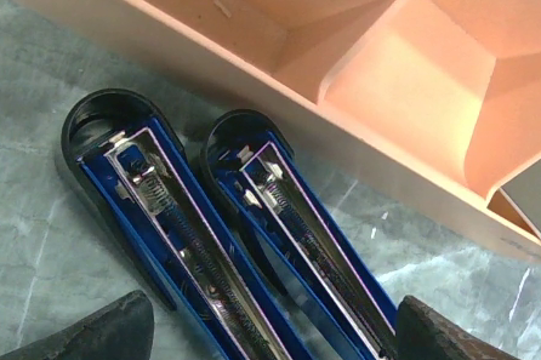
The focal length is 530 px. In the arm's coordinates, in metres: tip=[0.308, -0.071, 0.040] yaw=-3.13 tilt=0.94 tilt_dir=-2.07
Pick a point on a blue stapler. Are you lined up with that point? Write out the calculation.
Blue stapler: pixel (307, 258)
Going straight down, the gripper lands at: (249, 296)
Gap right in the picture ≈ 0.019 m
Gap up in the picture ≈ 0.011 m
Picture right, in the arm's axes = (cos(yaw), sin(yaw)) = (cos(-3.13), sin(-3.13)) = (-1.000, -0.012)
Picture up, in the arm's axes = (-sin(yaw), cos(yaw)) = (0.012, -1.000)
Move = gap right × picture right + gap up × picture up = 0.019 × (-1.000, -0.012) + 0.011 × (0.012, -1.000) = (-0.019, -0.011) m
New position = tip + move = (0.308, -0.071) + (-0.019, -0.011) = (0.289, -0.082) m
Length of the move = √((-0.019)² + (-0.011)²) = 0.022 m
Lined up (within 0.02 m)? 0.022 ≥ 0.02, so no
